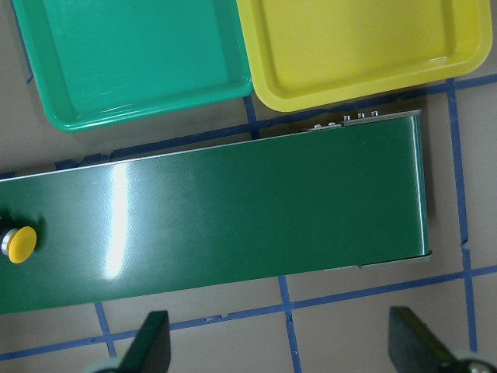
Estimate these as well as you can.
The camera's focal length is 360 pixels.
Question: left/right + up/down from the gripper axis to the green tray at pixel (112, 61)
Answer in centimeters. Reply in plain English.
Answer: It's 17.3 cm to the left and 17.4 cm up.

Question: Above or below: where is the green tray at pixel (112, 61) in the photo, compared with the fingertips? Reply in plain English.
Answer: The green tray at pixel (112, 61) appears above the fingertips in the photo.

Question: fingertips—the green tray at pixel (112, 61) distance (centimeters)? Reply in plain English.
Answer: That's about 37.5 cm.

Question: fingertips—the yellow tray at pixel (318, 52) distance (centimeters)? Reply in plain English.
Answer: That's about 34.3 cm.

